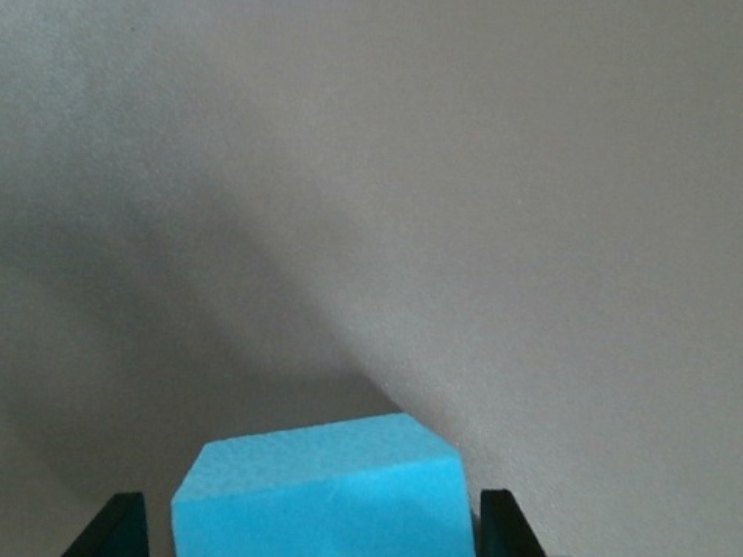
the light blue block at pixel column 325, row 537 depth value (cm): 12
